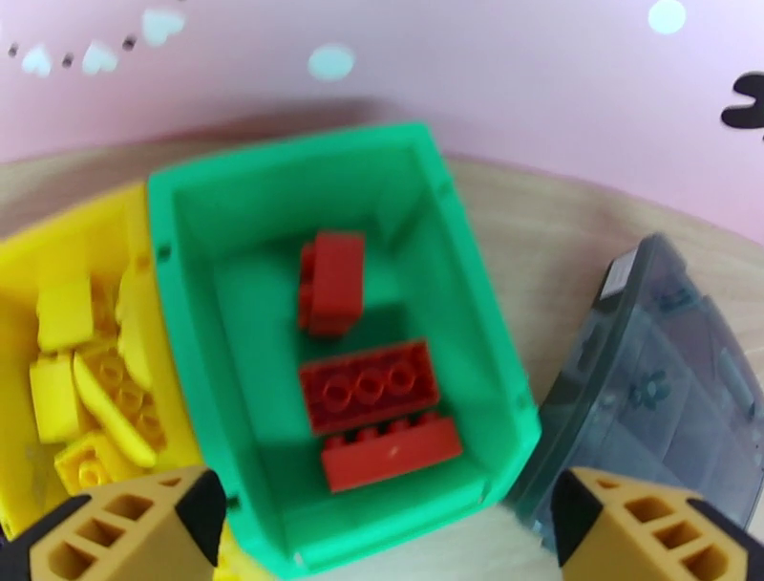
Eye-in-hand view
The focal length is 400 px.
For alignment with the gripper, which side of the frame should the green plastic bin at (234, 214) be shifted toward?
Right.

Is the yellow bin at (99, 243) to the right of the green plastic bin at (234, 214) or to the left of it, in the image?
Left.

